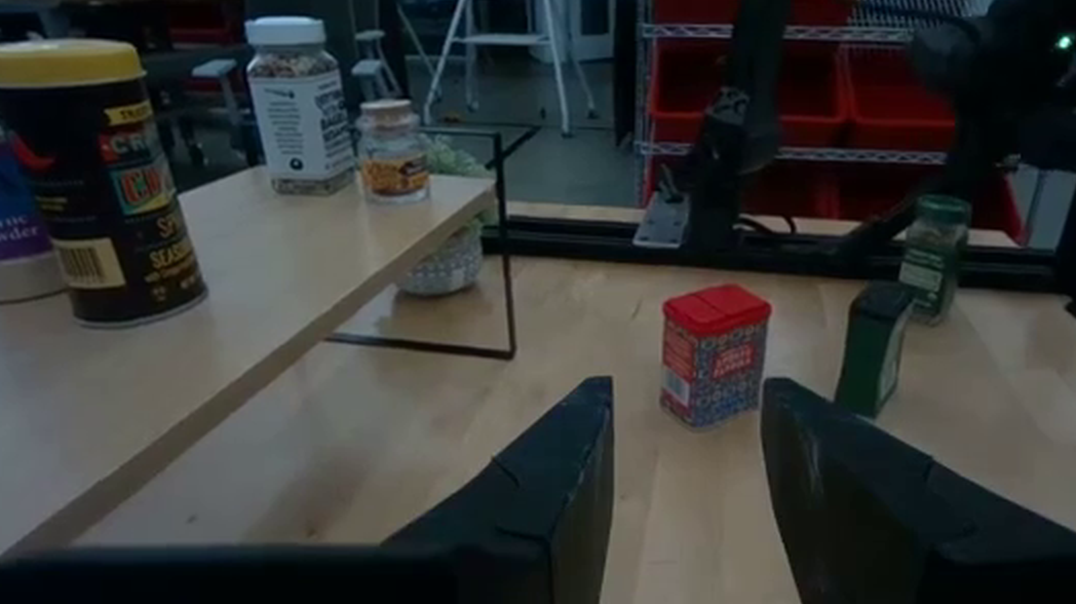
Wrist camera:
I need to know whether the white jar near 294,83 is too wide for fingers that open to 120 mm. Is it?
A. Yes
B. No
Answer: B. No
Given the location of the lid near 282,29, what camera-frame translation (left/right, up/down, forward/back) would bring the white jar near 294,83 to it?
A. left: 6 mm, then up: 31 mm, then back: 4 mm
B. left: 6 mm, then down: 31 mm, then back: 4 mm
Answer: A. left: 6 mm, then up: 31 mm, then back: 4 mm
